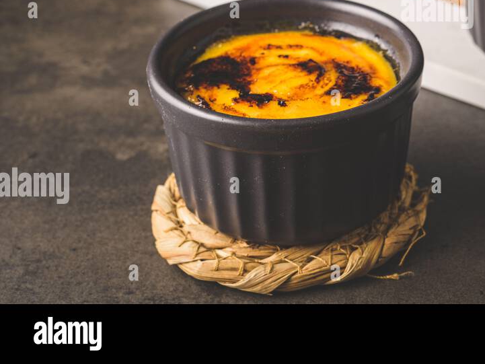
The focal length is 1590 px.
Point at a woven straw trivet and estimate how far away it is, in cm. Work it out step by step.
Location: (286, 262)
Edges: (157, 248), (422, 235)
Apparent span = √((422 - 157)² + (248 - 235)²) = 265 px
Real span ≈ 9.6 cm
Depth = focal length × real span / apparent span = 1590 × 9.6 / 265 = 57.6 cm
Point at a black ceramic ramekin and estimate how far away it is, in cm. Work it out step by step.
Location: (288, 151)
Edges: (165, 130), (408, 130)
Apparent span = 408 - 165 = 243 px
Real span ≈ 8.6 cm
Depth = focal length × real span / apparent span = 1590 × 8.6 / 243 = 56.3 cm
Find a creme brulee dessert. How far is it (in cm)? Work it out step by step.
Location: (286, 75)
Edges: (177, 79), (393, 69)
Apparent span = √((393 - 177)² + (79 - 69)²) = 216 px
Real span ≈ 8.0 cm
Depth = focal length × real span / apparent span = 1590 × 8.0 / 216 = 58.9 cm
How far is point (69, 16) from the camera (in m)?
0.76
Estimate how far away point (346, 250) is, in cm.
57.6
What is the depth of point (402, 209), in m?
0.60
